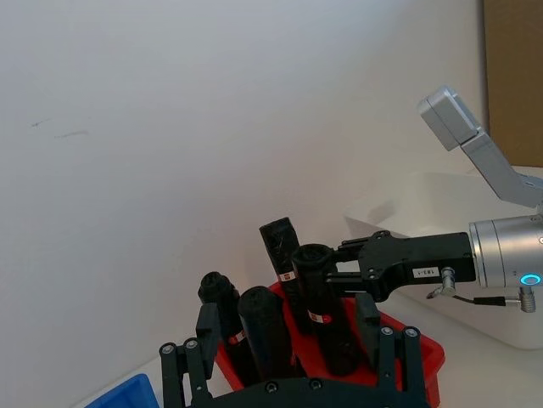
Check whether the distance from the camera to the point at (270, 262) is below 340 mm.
No
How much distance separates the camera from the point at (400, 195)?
599 mm
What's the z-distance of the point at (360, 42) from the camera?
597 mm
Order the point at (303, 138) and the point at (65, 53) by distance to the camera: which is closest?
The point at (65, 53)
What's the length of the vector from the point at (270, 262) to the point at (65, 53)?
418 mm
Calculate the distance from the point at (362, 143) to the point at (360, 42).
180 mm
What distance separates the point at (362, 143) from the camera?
636 mm
